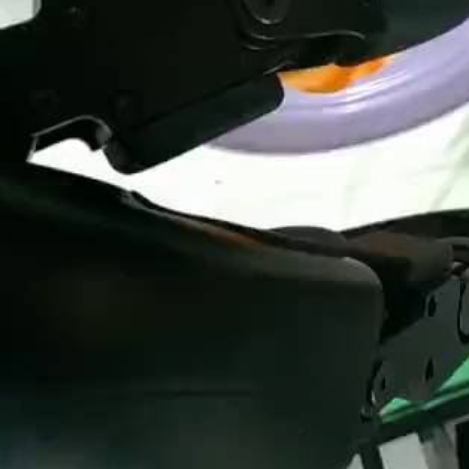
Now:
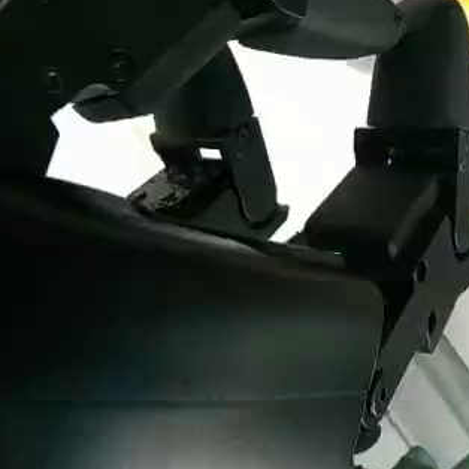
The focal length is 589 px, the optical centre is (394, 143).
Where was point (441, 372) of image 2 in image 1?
out of view
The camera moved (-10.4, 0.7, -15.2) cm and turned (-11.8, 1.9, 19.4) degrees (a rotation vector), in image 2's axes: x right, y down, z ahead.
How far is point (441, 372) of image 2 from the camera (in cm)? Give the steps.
Match in image 1: out of view, so can't triangulate
Depth by eye ≈ 171.3 cm
